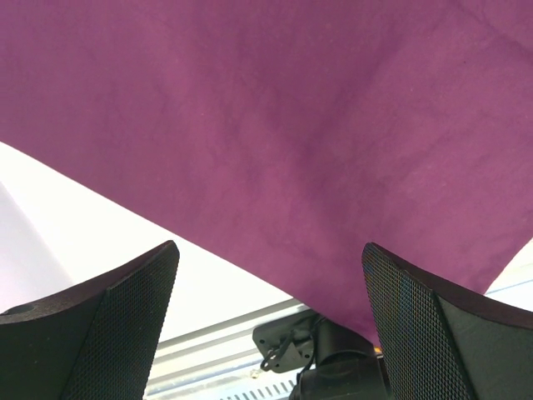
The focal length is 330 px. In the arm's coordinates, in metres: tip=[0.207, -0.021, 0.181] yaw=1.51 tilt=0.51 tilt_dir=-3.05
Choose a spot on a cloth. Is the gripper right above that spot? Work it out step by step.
Cloth: pixel (287, 133)
Going straight down, the gripper lands at: (287, 159)
Offset right in the image ≈ 0.000 m
Offset up in the image ≈ 0.024 m
Image right, in the arm's axes = (cos(yaw), sin(yaw)) = (cos(1.51), sin(1.51)) = (0.061, 0.998)
Image up, in the arm's axes = (-sin(yaw), cos(yaw)) = (-0.998, 0.061)
Move = offset right × image right + offset up × image up = 0.000 × (0.061, 0.998) + 0.024 × (-0.998, 0.061) = (-0.024, 0.001) m
Goal = tip + move = (0.207, -0.021) + (-0.024, 0.001) = (0.183, -0.020) m
Distance to move = √((-0.024)² + 0.001²) = 0.024 m
Lined up (within 0.02 m)? 0.024 ≥ 0.02, so no
